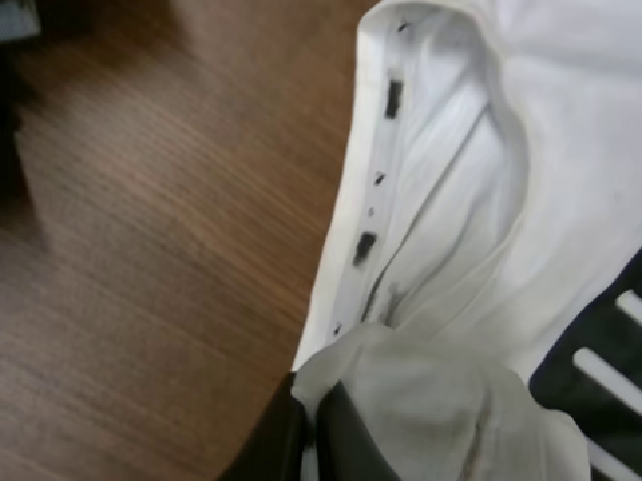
Is the point at (x=222, y=436) nearer the camera than the point at (x=277, y=408), or is it the reverse?
A. the point at (x=222, y=436) B. the point at (x=277, y=408)
=> B. the point at (x=277, y=408)
I need to know: is the point at (x=191, y=440) over 0.2m from the camera?
A. Yes B. No
=> B. No
What's the camera's distance to the point at (x=173, y=194)?
A. 0.15m B. 0.08m
=> A. 0.15m
Need depth of the point at (x=356, y=115) from the camera.
A. 0.35m B. 0.07m C. 0.16m
=> C. 0.16m
Camera distance of the point at (x=340, y=247)?
A. 0.16m B. 0.11m
=> A. 0.16m
Roughly how far is the point at (x=503, y=173) from the point at (x=356, y=115) in the actual scene?
A. 0.04m B. 0.02m C. 0.06m D. 0.10m
=> C. 0.06m
If I drew a straight line from the point at (x=340, y=247) to the point at (x=191, y=440), how long would it be?
A. 0.03m B. 0.09m C. 0.02m D. 0.05m
=> B. 0.09m
